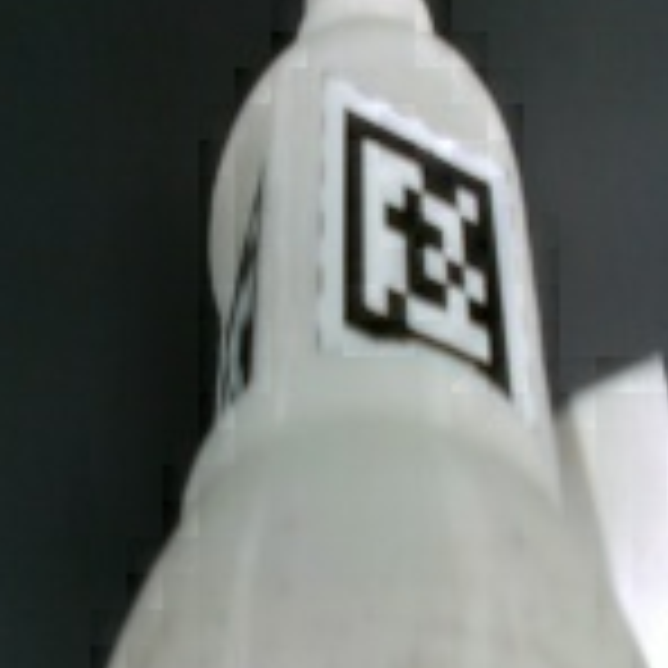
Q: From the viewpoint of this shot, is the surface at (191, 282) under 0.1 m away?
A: No
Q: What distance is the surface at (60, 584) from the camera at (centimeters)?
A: The camera is 15.7 cm from the surface at (60, 584).
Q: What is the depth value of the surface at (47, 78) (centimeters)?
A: 18.3 cm from the camera.
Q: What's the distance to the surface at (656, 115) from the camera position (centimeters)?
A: Depth: 20.2 cm.
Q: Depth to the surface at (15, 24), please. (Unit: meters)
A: Approximately 0.185 m.
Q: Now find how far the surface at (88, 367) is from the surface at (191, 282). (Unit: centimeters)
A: About 2.7 cm apart.
